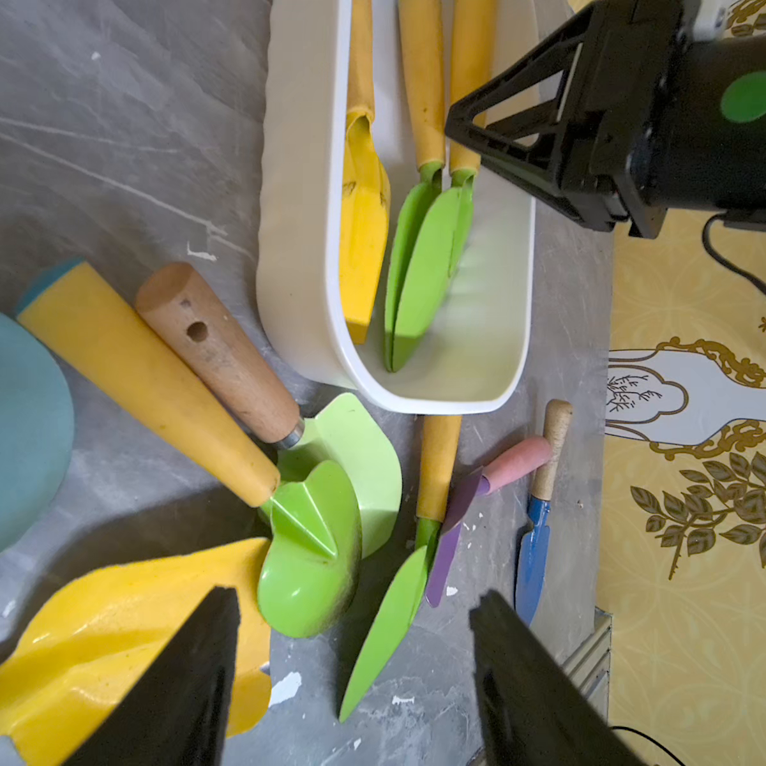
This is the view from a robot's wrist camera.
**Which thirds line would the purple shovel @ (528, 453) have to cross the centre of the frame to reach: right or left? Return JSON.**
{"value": "left"}

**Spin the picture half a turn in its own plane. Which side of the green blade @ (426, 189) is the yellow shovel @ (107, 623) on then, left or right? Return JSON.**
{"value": "right"}

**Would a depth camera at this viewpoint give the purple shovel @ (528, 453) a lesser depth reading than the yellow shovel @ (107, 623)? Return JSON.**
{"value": "no"}

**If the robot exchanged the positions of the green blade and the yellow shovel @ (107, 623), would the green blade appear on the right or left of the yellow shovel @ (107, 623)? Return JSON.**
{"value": "left"}

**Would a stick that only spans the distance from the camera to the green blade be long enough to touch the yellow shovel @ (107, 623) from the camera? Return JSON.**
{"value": "yes"}

